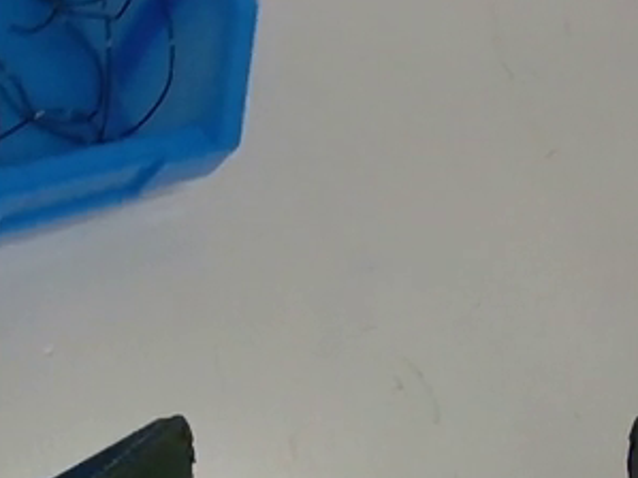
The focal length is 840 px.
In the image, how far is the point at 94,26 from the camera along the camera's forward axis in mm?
420

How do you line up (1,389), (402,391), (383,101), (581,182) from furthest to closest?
(581,182), (383,101), (402,391), (1,389)

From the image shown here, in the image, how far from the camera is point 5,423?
34.7cm

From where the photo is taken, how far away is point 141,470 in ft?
0.402

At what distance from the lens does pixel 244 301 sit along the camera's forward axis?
0.426 metres

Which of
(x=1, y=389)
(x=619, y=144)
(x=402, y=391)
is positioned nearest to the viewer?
(x=1, y=389)

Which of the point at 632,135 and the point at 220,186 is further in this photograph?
the point at 632,135

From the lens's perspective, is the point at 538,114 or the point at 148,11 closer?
the point at 148,11

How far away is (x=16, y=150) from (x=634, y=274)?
43.2 cm

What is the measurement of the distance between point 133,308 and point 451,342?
0.618 feet

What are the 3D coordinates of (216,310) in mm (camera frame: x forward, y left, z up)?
(416, 49, -36)

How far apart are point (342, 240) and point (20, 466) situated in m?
0.208

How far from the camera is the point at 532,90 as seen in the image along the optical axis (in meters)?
0.624

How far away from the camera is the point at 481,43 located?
61.1cm

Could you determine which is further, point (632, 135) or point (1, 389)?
point (632, 135)

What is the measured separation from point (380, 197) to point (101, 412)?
0.212 meters

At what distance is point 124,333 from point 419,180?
218mm

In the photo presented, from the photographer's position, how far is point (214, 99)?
37.4 cm

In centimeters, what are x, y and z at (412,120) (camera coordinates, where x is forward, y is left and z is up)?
(54.3, -6.1, 7.4)

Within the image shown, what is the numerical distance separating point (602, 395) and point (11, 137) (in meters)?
0.385

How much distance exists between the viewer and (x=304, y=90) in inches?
19.80

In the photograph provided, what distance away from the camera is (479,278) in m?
0.519

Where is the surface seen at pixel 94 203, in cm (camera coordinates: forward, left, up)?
(38.0, 9.6, 1.4)
